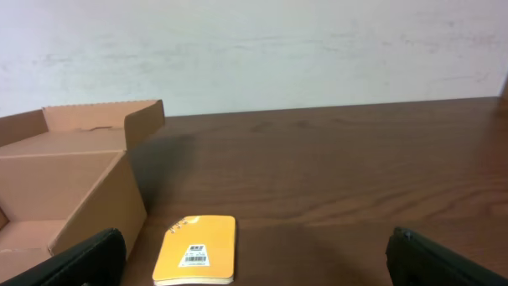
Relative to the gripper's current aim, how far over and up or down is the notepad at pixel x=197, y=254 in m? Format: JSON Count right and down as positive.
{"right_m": -0.059, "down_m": 0.144}
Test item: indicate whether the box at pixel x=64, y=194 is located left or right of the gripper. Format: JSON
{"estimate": "left"}
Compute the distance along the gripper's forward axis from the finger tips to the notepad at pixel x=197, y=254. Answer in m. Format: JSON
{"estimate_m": 0.138}
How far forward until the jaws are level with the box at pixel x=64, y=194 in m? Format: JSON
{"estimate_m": 0.204}
